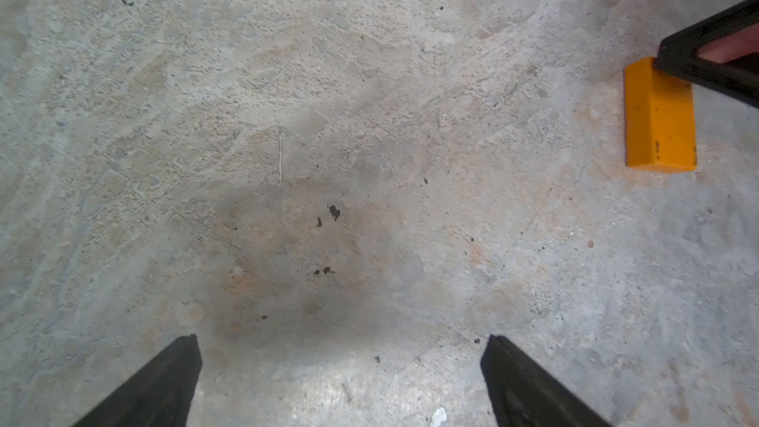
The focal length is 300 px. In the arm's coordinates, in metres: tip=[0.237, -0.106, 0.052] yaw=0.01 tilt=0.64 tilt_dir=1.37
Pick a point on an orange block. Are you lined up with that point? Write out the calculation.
Orange block: pixel (659, 122)
Where the gripper would land if lowered straight down: (322, 311)
Gap right in the picture ≈ 0.181 m
Gap up in the picture ≈ 0.087 m
Picture right, in the arm's axes = (cos(yaw), sin(yaw)) = (cos(0.01), sin(0.01)) = (1.000, 0.010)
Picture up, in the arm's axes = (-sin(yaw), cos(yaw)) = (-0.010, 1.000)
Move = gap right × picture right + gap up × picture up = 0.181 × (1.000, 0.010) + 0.087 × (-0.010, 1.000) = (0.180, 0.089) m
Target = tip + move = (0.237, -0.106) + (0.180, 0.089) = (0.417, -0.017) m
Length of the move = √(0.180² + 0.089²) = 0.201 m
Lined up (within 0.02 m)? 0.201 ≥ 0.02, so no
